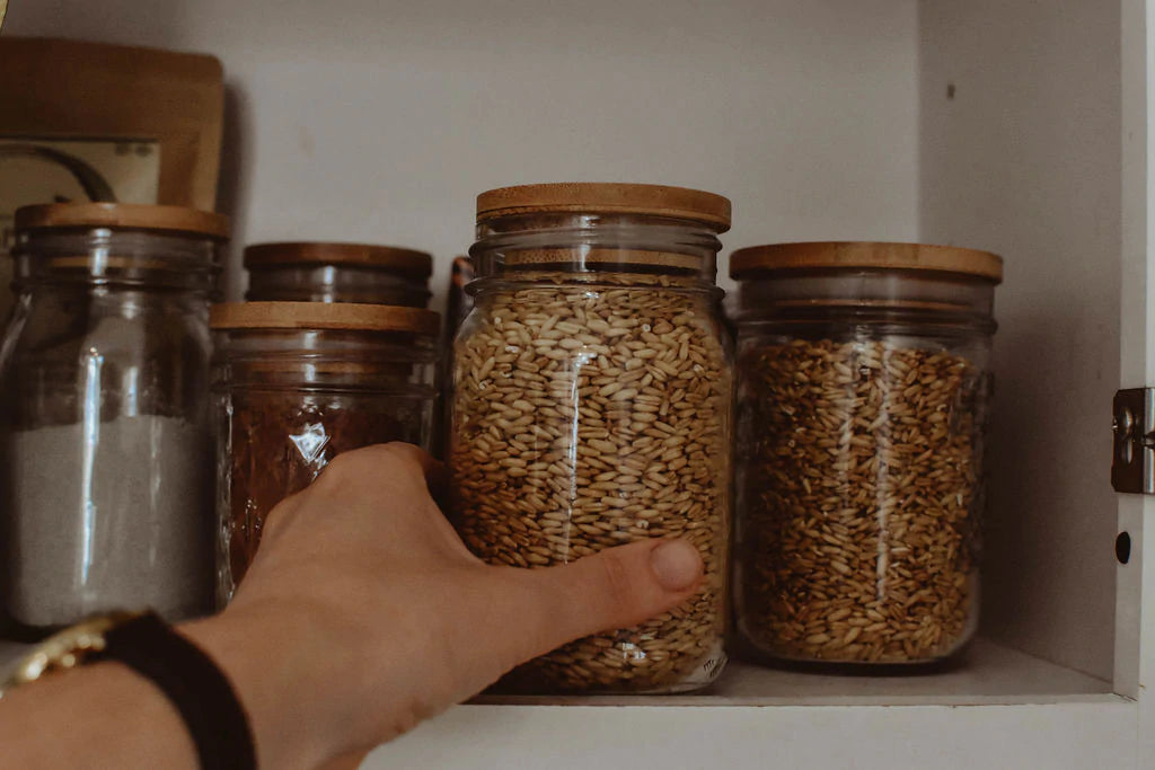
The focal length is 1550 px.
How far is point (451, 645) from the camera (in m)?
0.461
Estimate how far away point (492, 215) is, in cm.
53.4
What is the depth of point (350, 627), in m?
0.445
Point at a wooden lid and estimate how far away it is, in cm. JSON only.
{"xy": [864, 257], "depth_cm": 57.0}
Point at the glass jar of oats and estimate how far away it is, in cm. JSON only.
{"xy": [598, 409], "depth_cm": 50.9}
